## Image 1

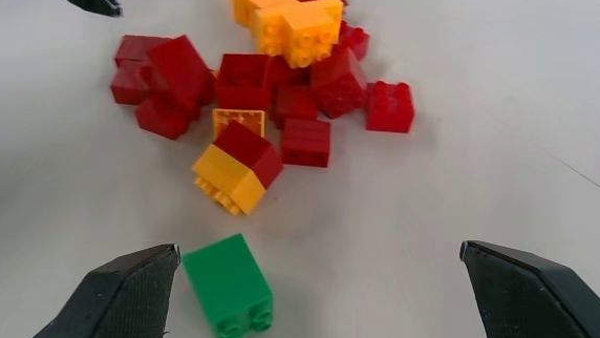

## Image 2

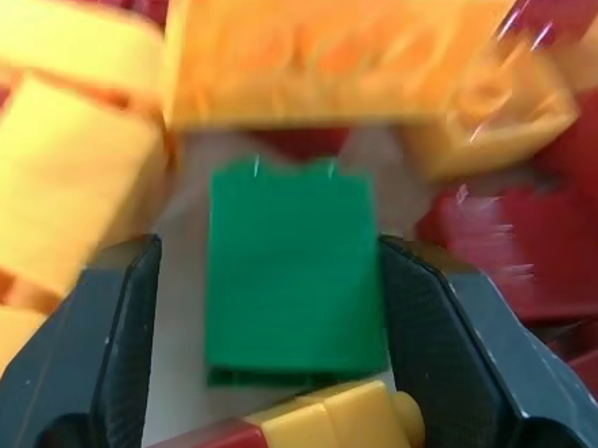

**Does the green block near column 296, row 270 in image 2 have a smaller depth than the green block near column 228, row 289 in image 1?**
yes

